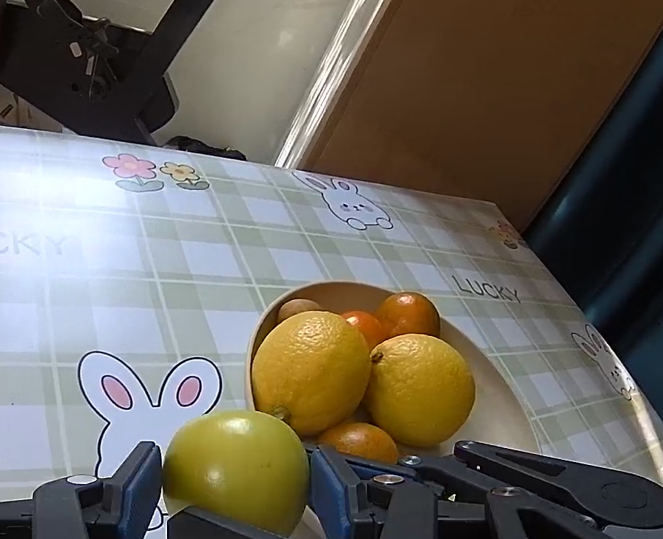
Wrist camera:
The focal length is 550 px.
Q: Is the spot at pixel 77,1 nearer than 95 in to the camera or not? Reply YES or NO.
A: YES
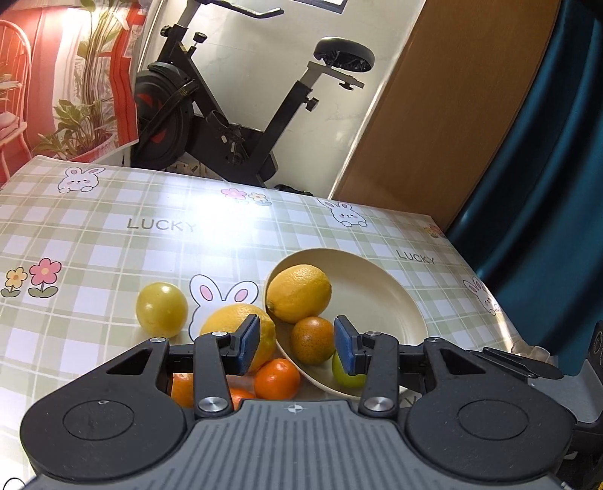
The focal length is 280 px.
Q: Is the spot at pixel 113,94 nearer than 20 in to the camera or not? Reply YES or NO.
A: NO
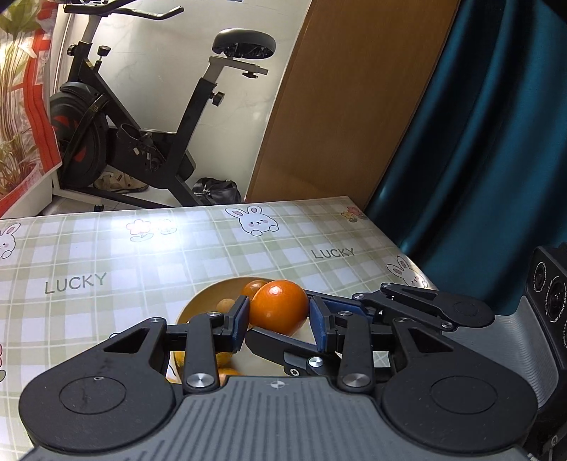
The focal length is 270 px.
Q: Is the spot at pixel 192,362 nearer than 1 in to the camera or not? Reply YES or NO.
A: NO
